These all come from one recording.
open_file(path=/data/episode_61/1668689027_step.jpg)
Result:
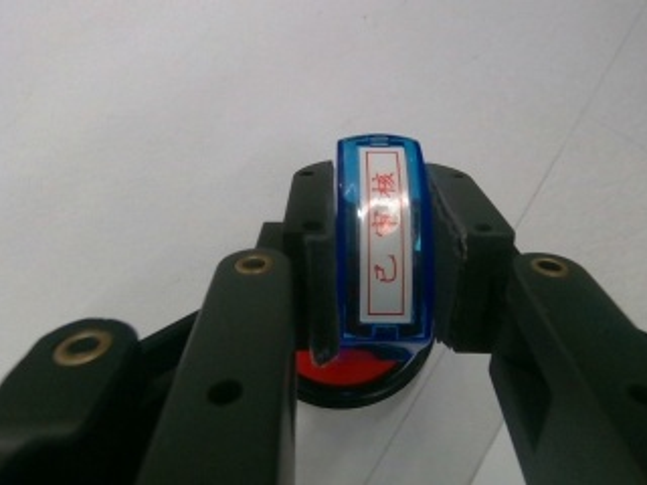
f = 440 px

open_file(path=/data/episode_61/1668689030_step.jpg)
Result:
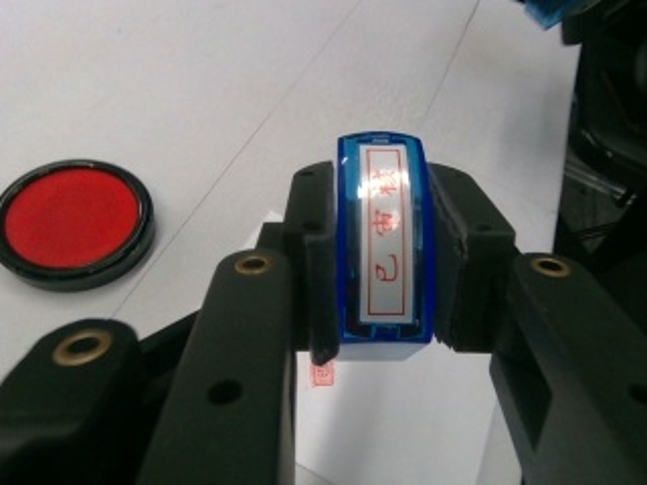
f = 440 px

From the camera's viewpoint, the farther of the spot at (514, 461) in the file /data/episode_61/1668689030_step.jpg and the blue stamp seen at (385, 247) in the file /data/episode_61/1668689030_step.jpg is the spot at (514, 461) in the file /data/episode_61/1668689030_step.jpg.
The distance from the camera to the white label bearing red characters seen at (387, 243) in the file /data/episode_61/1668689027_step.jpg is 99 millimeters.
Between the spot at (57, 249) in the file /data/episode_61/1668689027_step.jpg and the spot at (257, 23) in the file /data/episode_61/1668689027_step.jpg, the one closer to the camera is the spot at (57, 249) in the file /data/episode_61/1668689027_step.jpg.
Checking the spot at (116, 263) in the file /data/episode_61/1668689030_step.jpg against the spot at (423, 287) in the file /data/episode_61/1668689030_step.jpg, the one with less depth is the spot at (423, 287) in the file /data/episode_61/1668689030_step.jpg.
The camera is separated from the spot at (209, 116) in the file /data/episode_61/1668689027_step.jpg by 194 millimeters.
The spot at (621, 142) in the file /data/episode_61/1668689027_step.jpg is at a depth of 204 millimeters.
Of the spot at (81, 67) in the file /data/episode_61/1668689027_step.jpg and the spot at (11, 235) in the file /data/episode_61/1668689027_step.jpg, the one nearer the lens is the spot at (11, 235) in the file /data/episode_61/1668689027_step.jpg.
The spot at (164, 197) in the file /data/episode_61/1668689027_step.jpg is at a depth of 177 millimeters.
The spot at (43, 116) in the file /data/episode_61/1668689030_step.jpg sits 254 millimeters from the camera.
